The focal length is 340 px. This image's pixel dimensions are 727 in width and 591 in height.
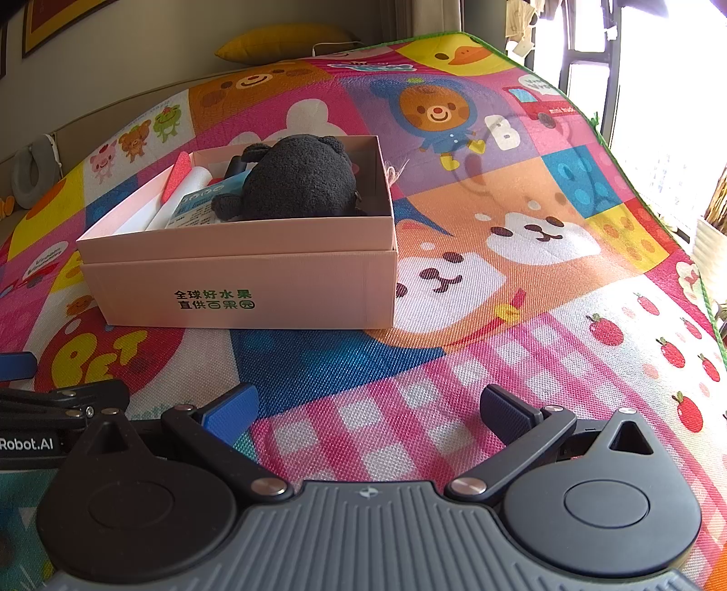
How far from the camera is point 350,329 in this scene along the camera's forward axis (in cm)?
19.3

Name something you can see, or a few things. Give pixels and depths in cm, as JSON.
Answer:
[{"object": "dark grey fuzzy plush toy", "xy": [300, 182], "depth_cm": 17.9}, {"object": "pink box", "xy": [236, 282], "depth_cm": 16.8}, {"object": "play mat", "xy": [500, 364], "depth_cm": 17.3}]

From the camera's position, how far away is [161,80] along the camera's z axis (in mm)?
862

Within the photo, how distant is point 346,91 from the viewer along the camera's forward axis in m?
0.354

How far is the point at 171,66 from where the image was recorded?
84.7cm

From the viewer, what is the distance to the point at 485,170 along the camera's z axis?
351mm

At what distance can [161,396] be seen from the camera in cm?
15.5

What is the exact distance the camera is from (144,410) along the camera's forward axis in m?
0.146

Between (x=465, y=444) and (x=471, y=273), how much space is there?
13.7 cm

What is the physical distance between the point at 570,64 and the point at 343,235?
10.558 feet

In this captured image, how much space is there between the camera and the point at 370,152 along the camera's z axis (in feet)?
0.896

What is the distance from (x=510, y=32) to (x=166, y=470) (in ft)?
5.058

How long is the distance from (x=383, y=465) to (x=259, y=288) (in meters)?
0.107

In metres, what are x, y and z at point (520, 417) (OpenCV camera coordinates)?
(0.050, 0.037, 0.100)

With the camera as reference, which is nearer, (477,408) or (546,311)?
(477,408)

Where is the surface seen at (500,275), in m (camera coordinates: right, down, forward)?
(0.098, -0.023, 0.240)

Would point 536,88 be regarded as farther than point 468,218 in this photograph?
Yes

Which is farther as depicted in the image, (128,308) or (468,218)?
(468,218)
